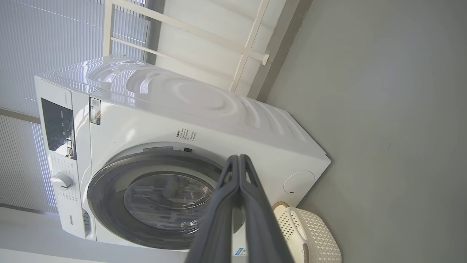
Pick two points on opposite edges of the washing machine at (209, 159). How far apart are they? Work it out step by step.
Actual size ≈ 75.0 cm
Endpoints: (44, 141), (322, 172)
Apparent size = sqrt((322 - 44)^2 + (172 - 141)^2) = 280 px
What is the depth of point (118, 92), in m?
0.417
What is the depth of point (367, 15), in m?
0.563
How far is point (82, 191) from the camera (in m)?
0.488
